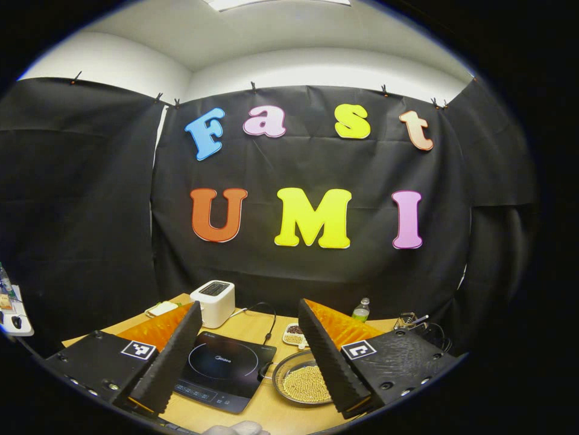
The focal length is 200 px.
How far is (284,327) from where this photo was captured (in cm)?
64.1

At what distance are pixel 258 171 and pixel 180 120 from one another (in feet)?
2.268

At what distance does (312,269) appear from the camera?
832mm

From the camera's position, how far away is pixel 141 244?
2.615ft

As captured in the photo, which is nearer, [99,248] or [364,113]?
[99,248]

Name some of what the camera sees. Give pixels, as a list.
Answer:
- pale glove (236, 428)
- pot (284, 374)

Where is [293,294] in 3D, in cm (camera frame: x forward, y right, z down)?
(83.4, 3.0, 40.3)

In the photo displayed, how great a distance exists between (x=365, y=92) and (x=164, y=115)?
4.081ft

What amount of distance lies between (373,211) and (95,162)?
131.2cm

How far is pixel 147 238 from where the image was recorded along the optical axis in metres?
0.838

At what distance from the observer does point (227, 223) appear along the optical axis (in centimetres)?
87.7

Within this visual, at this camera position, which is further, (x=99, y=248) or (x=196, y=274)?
(x=196, y=274)

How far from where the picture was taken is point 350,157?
0.819 metres

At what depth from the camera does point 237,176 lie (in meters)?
0.884

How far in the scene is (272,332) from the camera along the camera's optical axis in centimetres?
59.9

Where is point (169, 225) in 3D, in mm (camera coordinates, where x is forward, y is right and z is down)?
(877, -628, 45)

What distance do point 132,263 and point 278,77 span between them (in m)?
1.532

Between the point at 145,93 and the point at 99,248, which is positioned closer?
the point at 99,248
